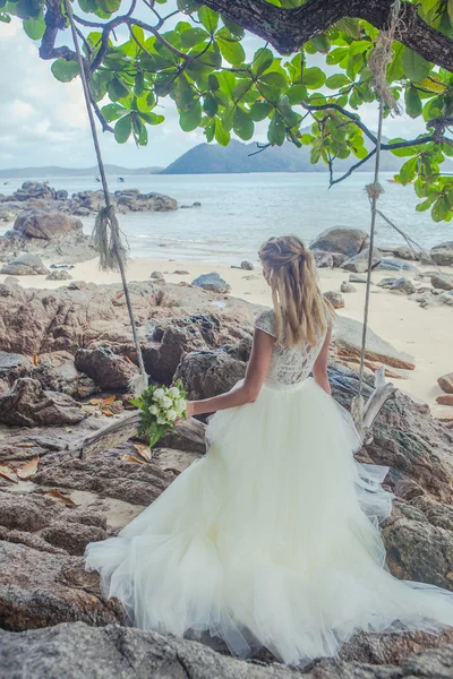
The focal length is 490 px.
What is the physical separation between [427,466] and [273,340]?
1205 millimetres

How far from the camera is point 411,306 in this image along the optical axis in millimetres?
8539

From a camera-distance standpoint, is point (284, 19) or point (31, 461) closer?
point (284, 19)

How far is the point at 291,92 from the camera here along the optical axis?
213 centimetres

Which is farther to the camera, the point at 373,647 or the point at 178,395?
the point at 178,395

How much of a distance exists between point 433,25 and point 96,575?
79.6 inches

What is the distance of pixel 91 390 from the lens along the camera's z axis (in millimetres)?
3760

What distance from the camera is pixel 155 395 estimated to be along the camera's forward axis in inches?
72.6

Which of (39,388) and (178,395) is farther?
(39,388)

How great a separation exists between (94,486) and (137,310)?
128 inches

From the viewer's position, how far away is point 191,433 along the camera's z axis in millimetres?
2371

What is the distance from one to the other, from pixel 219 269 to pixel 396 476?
9.88 m

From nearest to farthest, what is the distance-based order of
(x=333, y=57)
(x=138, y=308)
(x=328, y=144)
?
1. (x=333, y=57)
2. (x=328, y=144)
3. (x=138, y=308)

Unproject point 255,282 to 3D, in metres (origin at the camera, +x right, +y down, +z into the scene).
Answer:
(0.61, -1.20, 10.36)

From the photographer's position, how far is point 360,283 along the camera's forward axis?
34.3 feet

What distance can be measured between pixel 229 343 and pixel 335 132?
6.44 feet

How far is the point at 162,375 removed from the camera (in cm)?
394

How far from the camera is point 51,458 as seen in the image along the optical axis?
2.56 meters

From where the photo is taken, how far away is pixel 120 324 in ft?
15.6

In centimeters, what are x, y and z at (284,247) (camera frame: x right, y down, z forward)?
(22, -35, 186)

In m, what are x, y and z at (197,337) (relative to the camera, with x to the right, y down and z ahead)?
(-0.23, -0.01, 3.88)

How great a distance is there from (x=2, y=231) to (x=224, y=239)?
8571 millimetres

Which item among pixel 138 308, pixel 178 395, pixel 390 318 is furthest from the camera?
pixel 390 318
